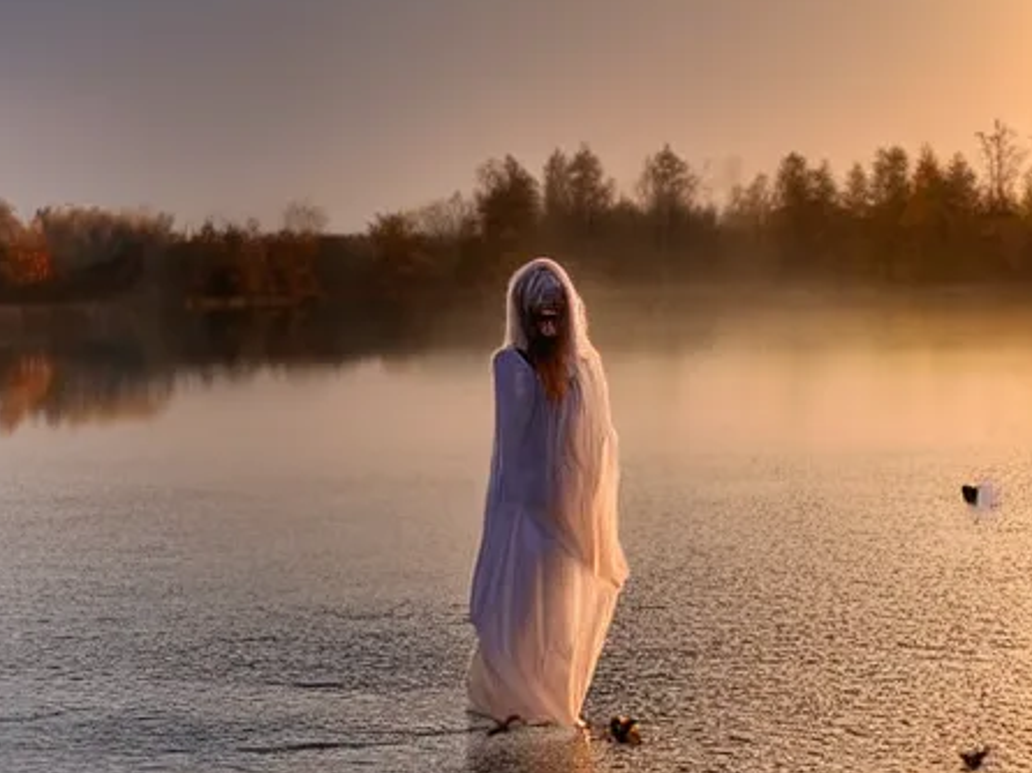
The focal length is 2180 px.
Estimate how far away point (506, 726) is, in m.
10.680
